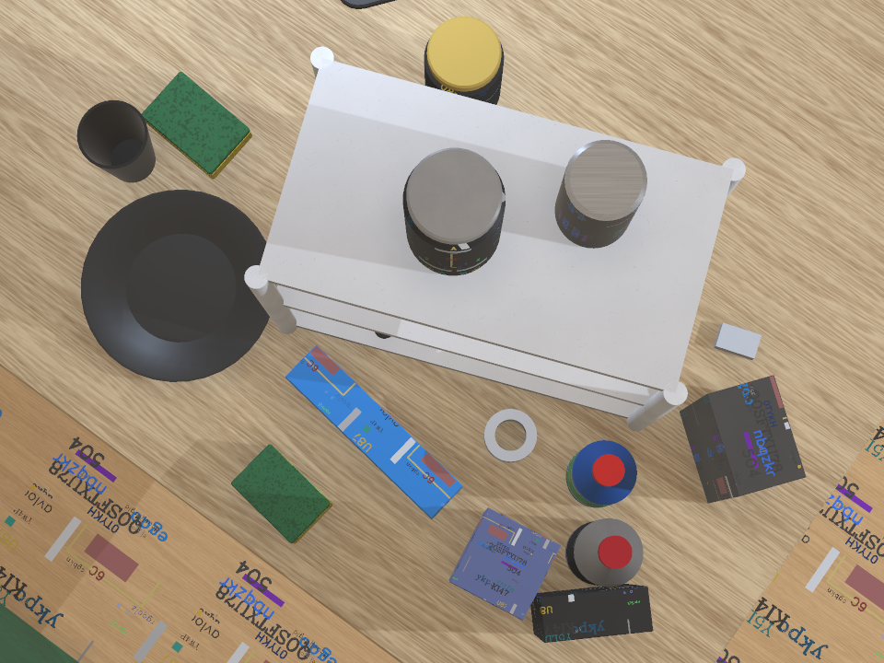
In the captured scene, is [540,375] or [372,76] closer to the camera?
[372,76]

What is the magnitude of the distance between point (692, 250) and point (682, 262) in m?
0.01

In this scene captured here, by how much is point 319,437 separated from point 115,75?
44.3 cm

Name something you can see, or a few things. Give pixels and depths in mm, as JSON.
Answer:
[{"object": "sponge", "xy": [282, 494], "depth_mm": 1608}]

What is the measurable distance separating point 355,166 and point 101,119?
0.35 meters

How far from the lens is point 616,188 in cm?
127.9

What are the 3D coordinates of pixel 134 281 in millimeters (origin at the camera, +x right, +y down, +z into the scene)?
(-318, -52, 1674)

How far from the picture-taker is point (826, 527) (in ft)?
7.34

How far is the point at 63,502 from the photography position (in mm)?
2245

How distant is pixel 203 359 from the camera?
165.3cm

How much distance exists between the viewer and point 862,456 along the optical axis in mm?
2252

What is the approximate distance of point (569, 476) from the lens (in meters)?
1.60

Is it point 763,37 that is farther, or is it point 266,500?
point 763,37

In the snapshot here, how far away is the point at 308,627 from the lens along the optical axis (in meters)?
2.22

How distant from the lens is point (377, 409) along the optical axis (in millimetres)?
1621

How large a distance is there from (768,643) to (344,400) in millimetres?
882

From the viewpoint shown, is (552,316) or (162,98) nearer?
(552,316)

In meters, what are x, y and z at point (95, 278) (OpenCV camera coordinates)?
(-0.357, -0.055, 1.662)
